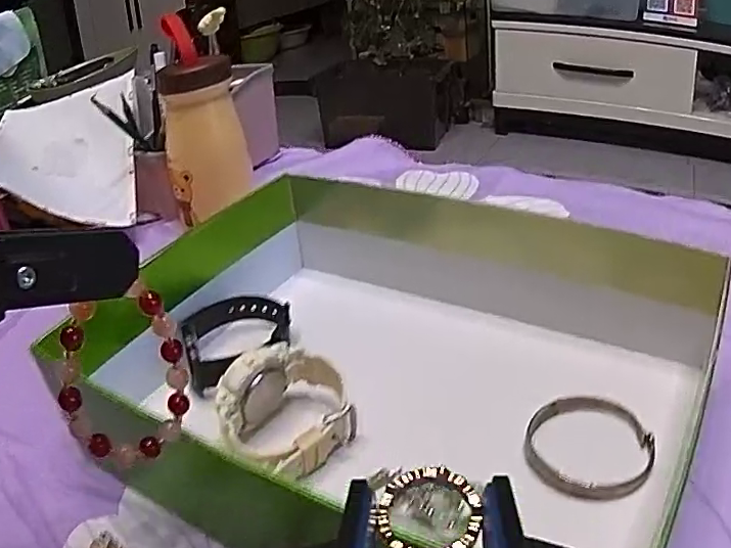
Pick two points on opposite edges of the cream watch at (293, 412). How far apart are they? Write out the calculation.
Actual span ≈ 6.7 cm
Opposite edges: (220, 381), (353, 439)
Span in the image = √((353 - 220)² + (439 - 381)²) = 145 px
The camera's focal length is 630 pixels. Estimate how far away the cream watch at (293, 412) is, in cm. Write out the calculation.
Depth = focal length · actual span / span in the image = 630 · 6.7 / 145 = 29.1 cm
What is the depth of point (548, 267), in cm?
33.4
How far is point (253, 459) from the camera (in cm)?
27.0
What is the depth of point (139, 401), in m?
0.320
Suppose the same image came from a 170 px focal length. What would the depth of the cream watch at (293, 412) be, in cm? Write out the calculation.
Depth = focal length · actual span / span in the image = 170 · 6.7 / 145 = 7.9 cm
